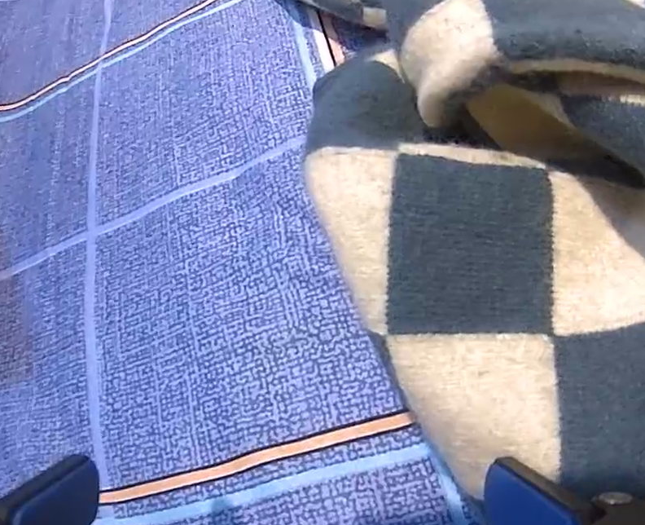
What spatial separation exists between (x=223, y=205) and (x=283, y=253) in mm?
51

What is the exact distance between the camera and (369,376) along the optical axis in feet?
0.79

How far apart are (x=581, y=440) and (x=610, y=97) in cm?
9.1

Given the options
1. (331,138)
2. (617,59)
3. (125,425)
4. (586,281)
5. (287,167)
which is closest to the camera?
(617,59)

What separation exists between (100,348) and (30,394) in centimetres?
5.1

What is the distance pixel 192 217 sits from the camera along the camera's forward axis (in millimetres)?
315

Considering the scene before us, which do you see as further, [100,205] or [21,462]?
[100,205]

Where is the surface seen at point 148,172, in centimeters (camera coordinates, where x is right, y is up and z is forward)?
(-10.1, 5.4, 34.5)

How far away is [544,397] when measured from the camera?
0.15 meters

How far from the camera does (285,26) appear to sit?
361mm

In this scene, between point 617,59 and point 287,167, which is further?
point 287,167

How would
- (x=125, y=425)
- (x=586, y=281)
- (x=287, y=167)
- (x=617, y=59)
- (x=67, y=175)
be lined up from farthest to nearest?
(x=67, y=175) → (x=287, y=167) → (x=125, y=425) → (x=586, y=281) → (x=617, y=59)

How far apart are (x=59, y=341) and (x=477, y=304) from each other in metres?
0.23

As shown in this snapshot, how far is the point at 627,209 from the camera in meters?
0.17

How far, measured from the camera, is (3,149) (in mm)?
412

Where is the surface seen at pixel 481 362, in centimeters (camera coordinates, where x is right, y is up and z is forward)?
(4.3, -2.6, 15.9)

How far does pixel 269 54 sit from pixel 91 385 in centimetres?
21.7

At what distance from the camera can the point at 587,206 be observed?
0.556 ft

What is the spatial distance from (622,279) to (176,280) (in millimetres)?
211

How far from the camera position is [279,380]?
0.25m

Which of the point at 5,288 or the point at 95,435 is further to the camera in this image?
the point at 5,288

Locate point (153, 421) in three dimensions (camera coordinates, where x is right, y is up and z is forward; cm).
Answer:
(-7.7, -7.1, 26.2)

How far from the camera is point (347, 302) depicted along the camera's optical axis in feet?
0.85
